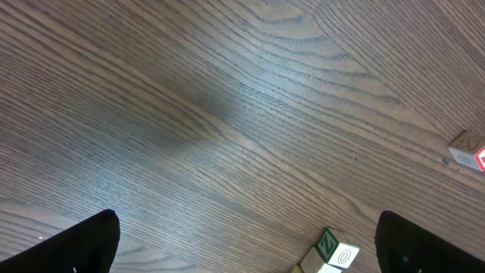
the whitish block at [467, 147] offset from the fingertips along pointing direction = 17.9 centimetres
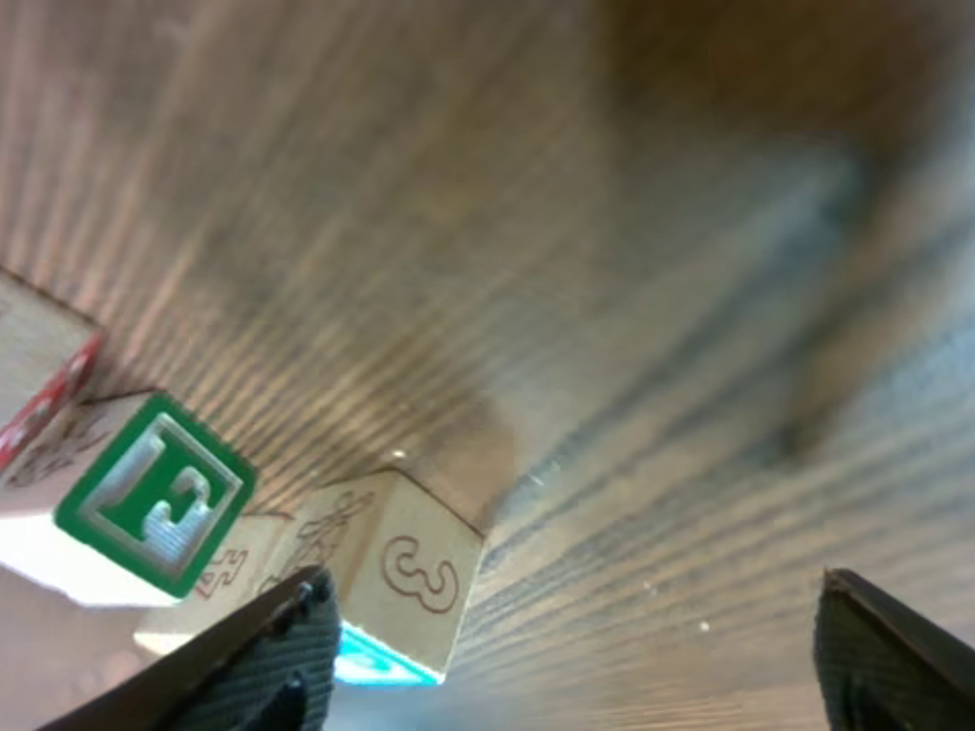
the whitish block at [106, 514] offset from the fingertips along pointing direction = 1.9 centimetres
